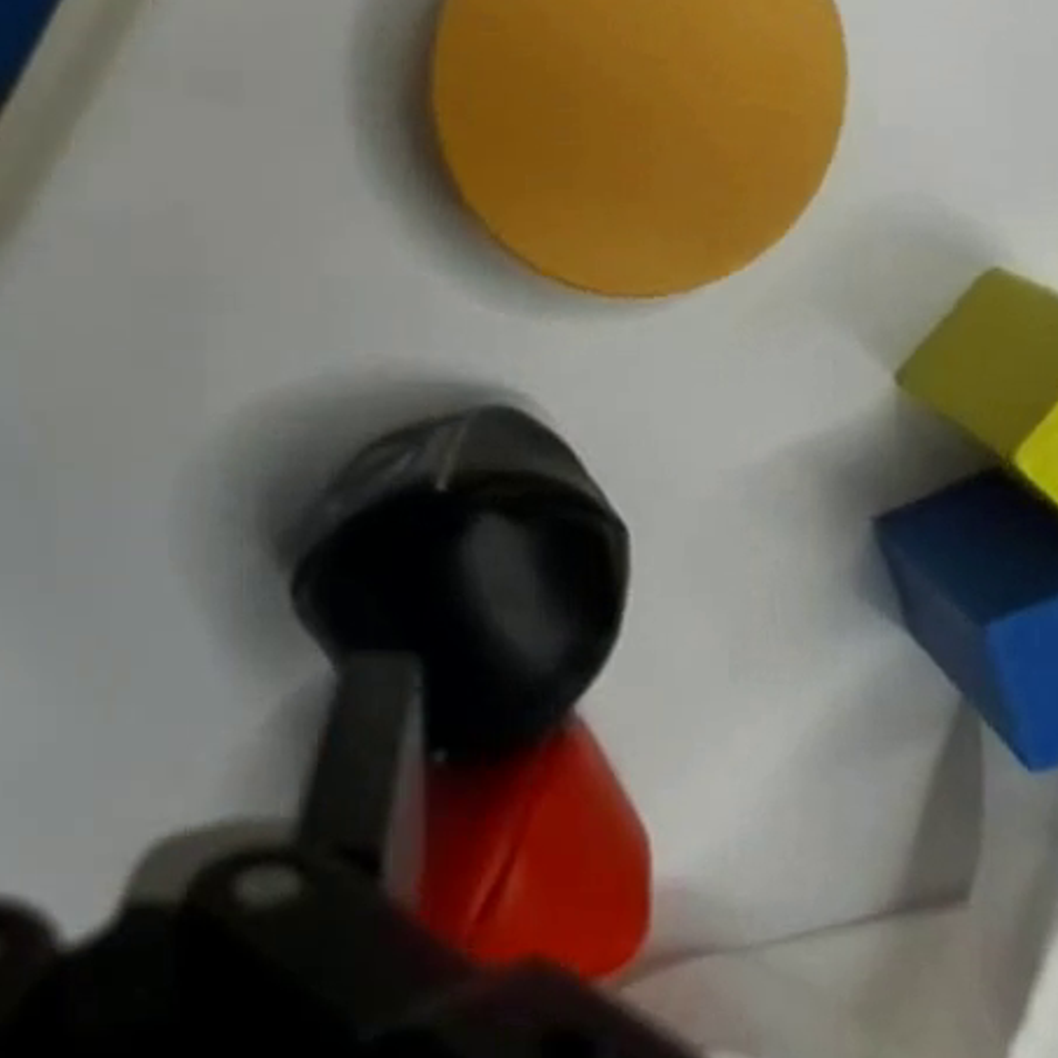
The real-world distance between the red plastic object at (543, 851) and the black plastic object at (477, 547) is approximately 5cm.
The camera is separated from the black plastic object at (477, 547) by 28cm.
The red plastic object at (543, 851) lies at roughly 29cm from the camera.
